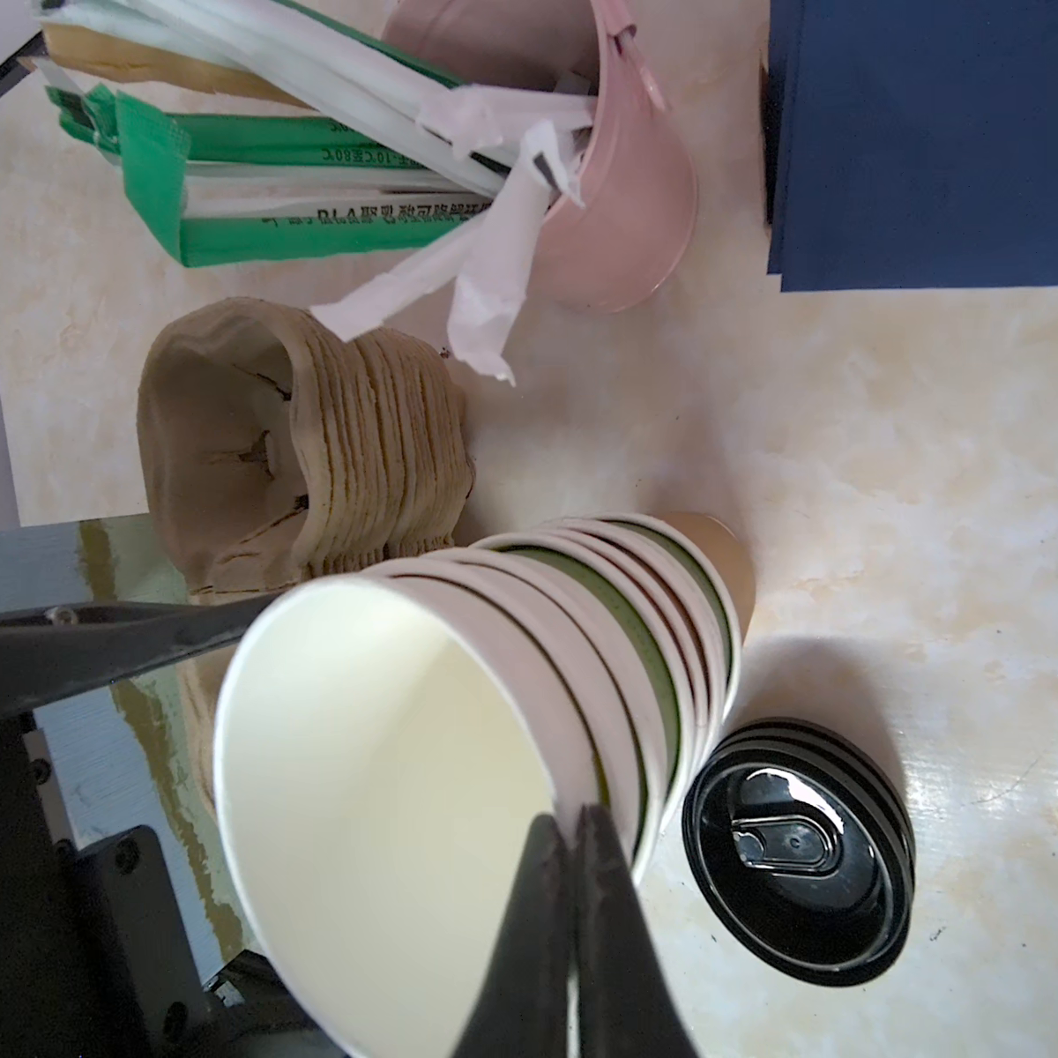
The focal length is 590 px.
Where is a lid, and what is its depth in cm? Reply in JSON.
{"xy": [798, 828], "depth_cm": 25.5}
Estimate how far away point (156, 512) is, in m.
0.260
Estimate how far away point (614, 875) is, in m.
0.077
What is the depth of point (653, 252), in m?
0.259
